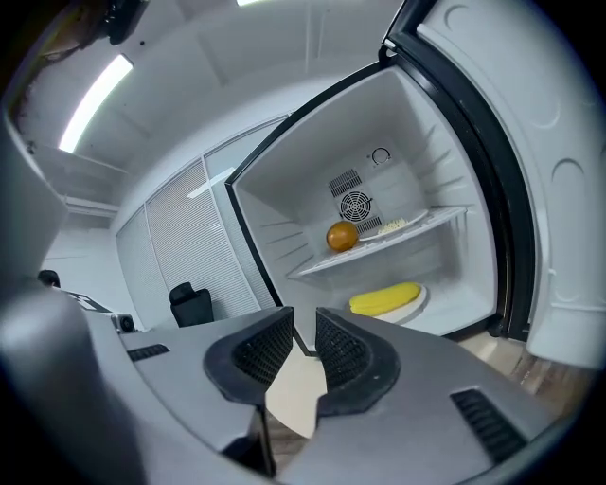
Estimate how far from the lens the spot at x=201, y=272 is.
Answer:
132.7 cm.
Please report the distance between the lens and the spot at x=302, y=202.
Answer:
44.4 cm.
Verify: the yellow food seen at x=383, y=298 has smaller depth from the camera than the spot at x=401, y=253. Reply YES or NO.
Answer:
YES.
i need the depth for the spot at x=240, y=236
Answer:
131.9 cm.
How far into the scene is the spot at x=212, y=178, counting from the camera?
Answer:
134.3 cm.
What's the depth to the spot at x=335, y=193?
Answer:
39.4 cm.
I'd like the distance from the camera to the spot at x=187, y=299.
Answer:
112.7 cm.
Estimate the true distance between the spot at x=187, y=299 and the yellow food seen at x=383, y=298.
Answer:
165.5 cm.
